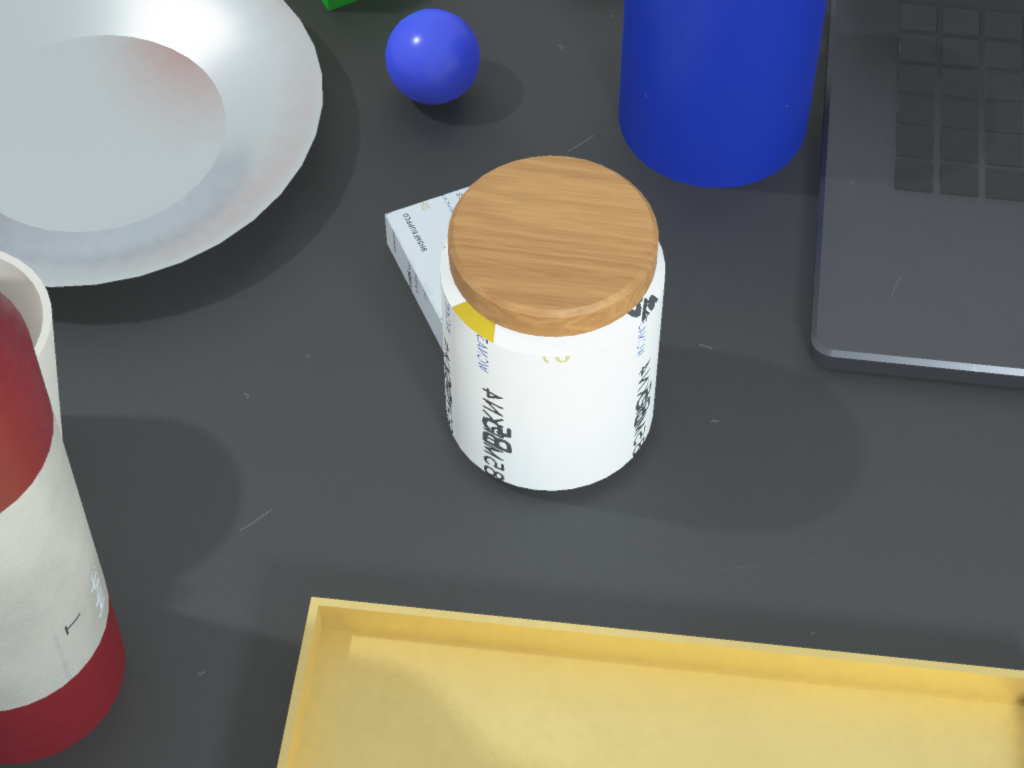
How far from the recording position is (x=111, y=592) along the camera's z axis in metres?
0.806

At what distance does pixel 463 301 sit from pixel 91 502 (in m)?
0.175

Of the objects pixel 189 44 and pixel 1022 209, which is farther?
pixel 189 44

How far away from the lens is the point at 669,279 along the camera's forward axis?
894 mm

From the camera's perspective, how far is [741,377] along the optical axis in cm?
86.4

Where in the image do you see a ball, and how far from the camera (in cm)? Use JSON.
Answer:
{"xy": [432, 56], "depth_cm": 92.0}

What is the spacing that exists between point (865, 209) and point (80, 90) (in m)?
0.348

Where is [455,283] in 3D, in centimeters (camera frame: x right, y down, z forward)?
(-2.0, -3.6, 76.5)

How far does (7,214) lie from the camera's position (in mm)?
910

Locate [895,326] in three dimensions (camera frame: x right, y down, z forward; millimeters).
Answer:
(154, -23, 864)

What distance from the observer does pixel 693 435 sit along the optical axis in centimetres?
84.8

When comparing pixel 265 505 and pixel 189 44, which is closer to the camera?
pixel 265 505

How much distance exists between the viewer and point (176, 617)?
800 millimetres

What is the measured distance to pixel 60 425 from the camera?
2.684ft

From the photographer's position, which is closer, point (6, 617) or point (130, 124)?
point (6, 617)

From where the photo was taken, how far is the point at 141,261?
87.6cm

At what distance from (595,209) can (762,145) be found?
16.2 cm

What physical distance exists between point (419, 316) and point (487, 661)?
164 mm
